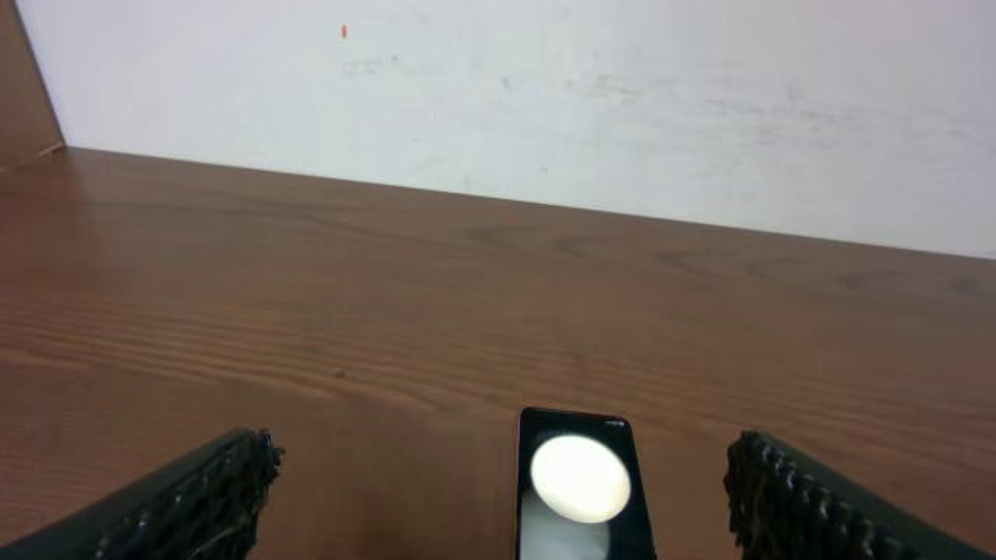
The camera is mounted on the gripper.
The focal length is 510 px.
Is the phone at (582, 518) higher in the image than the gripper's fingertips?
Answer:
no
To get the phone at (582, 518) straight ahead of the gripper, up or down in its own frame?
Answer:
down
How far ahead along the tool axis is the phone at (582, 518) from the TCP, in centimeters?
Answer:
10.6 cm
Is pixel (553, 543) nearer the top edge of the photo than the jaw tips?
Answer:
no
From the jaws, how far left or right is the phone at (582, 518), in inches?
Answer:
1.6 in right
